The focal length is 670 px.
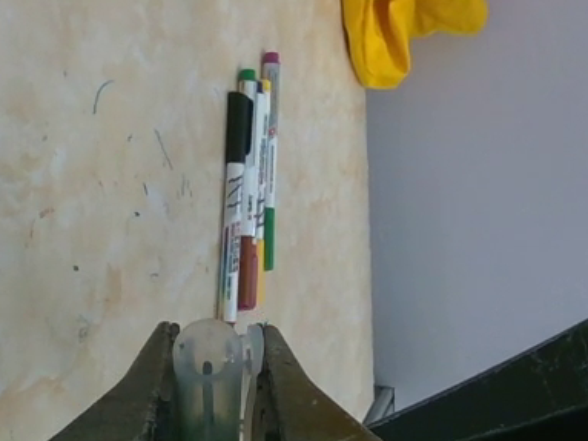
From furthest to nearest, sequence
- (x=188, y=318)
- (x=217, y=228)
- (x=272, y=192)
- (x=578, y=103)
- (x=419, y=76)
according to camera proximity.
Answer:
(x=419, y=76)
(x=578, y=103)
(x=272, y=192)
(x=217, y=228)
(x=188, y=318)

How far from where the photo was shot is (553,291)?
720 millimetres

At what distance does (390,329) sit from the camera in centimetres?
79.5

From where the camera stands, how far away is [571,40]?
0.663 meters

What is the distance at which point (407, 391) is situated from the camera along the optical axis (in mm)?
808

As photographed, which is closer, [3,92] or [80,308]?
[3,92]

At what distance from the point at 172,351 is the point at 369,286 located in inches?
23.76

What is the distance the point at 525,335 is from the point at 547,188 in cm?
16.2

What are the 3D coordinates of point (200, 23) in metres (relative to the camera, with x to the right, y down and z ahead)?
(-0.051, -0.106, 0.360)

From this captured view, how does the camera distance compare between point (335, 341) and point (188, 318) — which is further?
point (335, 341)

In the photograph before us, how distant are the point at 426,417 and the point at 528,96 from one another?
0.570 metres

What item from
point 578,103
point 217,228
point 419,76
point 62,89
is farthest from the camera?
point 419,76

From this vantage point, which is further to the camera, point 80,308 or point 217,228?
point 217,228

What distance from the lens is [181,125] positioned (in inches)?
13.53

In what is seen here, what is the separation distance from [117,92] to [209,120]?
8.7 cm

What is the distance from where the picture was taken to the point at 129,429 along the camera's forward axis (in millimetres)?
83

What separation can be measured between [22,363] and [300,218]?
0.981 ft

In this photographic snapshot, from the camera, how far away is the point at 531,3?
0.668 m

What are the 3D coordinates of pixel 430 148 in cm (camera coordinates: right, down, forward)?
(14.2, -7.6, 73.1)

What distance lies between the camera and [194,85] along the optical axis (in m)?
0.354

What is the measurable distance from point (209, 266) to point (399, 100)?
0.415 metres

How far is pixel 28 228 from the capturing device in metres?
0.241

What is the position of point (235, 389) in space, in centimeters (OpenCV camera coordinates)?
(-1.1, 3.1, 12.1)
